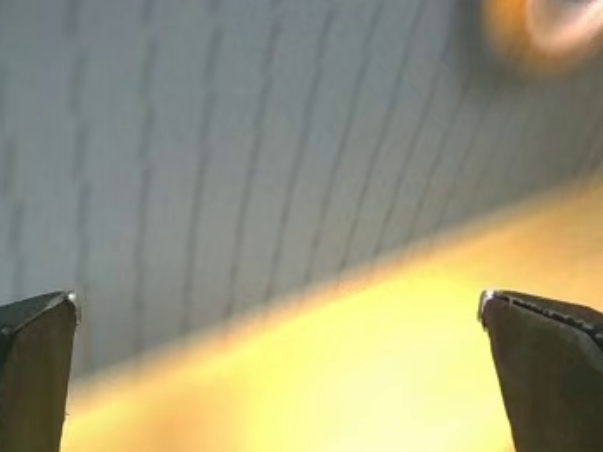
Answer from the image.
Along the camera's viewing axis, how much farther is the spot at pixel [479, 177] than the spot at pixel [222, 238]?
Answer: about 102 millimeters
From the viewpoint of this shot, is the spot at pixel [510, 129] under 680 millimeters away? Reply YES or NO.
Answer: YES
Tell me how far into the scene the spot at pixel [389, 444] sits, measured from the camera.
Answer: about 315 millimeters
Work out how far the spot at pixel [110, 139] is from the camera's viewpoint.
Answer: about 227 millimeters
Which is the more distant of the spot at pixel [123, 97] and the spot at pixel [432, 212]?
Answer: the spot at pixel [432, 212]
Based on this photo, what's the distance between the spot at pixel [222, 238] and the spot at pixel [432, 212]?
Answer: about 143 millimeters
